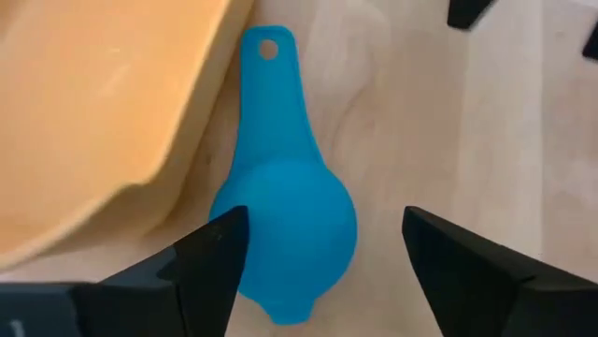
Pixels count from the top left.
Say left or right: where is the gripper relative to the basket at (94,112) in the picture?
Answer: right
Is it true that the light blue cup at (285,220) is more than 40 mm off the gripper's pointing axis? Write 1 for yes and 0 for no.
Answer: 0
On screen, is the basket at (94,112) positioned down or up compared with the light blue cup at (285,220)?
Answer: up
